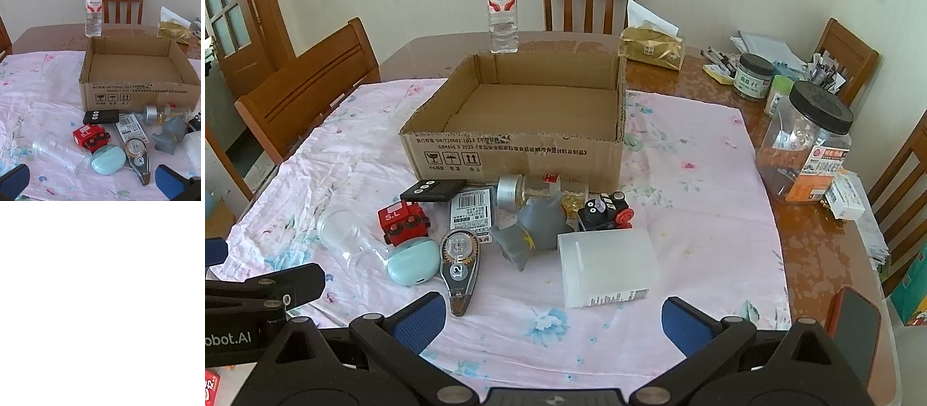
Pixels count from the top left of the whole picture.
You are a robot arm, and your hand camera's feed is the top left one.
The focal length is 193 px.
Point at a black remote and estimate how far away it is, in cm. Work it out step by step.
Position in the image: (101, 116)
Endpoints: (83, 118), (118, 116)
Size in pixels = √((118 − 83)² + (118 − 116)²) = 35 px
Real size ≈ 6.9 cm
Distance from the camera = focal length × real size / size in pixels = 193 × 6.9 / 35 = 38.0 cm
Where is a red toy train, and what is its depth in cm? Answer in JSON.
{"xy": [91, 137], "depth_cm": 33.3}
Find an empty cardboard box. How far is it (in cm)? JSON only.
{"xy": [140, 94], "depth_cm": 36.6}
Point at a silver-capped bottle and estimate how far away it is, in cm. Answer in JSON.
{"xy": [167, 112], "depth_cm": 34.9}
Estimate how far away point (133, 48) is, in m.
0.539
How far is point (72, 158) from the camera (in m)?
0.300
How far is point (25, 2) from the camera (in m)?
1.259
